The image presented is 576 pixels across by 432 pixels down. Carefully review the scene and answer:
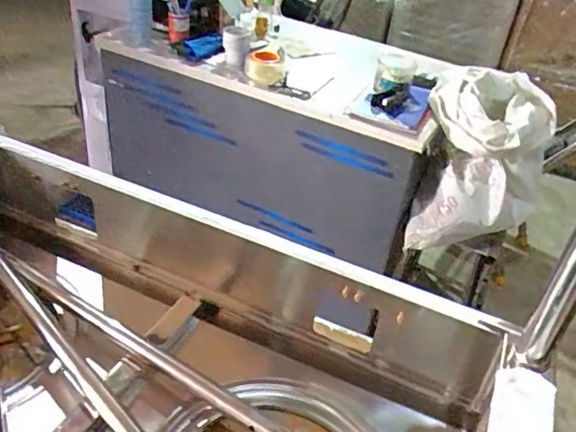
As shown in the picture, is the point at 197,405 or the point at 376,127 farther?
the point at 376,127

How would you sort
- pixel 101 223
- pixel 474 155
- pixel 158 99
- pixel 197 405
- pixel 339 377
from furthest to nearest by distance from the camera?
1. pixel 158 99
2. pixel 474 155
3. pixel 101 223
4. pixel 339 377
5. pixel 197 405

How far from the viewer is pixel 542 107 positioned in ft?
4.922

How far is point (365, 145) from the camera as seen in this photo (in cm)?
155.0

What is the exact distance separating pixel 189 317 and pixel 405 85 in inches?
35.87

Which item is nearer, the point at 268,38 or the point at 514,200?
the point at 514,200

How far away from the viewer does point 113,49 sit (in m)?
1.805

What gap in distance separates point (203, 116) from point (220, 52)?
0.248 meters

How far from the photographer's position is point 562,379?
202.3 cm

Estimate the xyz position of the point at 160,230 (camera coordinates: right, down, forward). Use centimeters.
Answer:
(-22.1, 2.5, 95.5)

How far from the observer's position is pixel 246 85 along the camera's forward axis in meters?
1.576

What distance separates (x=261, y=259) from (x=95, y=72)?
1503 millimetres

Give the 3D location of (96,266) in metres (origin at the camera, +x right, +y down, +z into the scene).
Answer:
(-0.368, 0.096, 1.059)

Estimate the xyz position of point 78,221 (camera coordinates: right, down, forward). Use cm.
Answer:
(-39.2, 1.1, 103.0)

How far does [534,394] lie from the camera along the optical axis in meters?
0.649

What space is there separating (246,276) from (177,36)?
1.018m

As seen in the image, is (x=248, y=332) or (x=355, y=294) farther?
(x=248, y=332)

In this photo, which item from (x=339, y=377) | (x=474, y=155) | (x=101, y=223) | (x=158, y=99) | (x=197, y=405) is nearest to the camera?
(x=197, y=405)

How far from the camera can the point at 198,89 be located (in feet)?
5.501

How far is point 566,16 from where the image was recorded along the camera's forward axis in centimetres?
251.1

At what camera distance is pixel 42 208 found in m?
1.039

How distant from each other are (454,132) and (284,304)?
75.9cm

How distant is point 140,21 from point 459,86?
3.174ft
